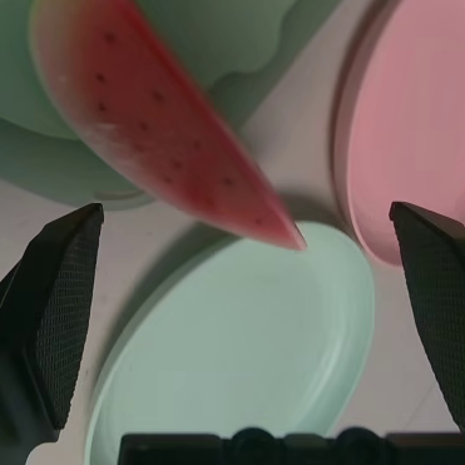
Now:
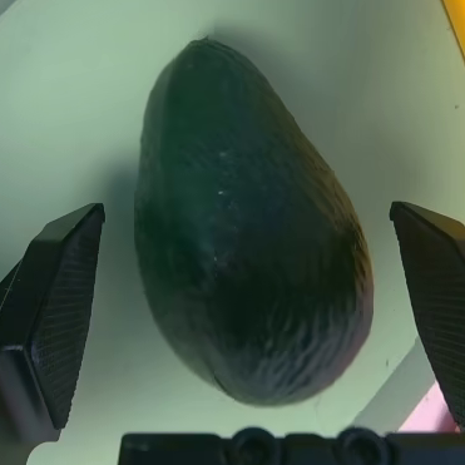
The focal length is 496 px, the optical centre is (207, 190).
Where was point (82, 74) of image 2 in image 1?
out of view
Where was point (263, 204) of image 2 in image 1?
out of view
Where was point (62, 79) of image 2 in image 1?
out of view
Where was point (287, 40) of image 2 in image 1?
out of view
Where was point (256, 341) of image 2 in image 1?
out of view
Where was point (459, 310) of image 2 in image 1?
on the gripper
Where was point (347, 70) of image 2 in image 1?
out of view
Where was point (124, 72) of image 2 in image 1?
out of view
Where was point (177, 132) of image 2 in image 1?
out of view
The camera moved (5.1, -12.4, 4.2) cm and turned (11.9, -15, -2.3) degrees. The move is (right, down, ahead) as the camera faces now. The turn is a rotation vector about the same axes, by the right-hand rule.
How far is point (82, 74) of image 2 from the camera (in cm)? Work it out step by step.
Match in image 1: out of view, so can't triangulate
Depth by eye ~ 14.1 cm
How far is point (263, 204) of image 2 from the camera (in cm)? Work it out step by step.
Match in image 1: out of view, so can't triangulate
Depth by eye ~ 11.0 cm
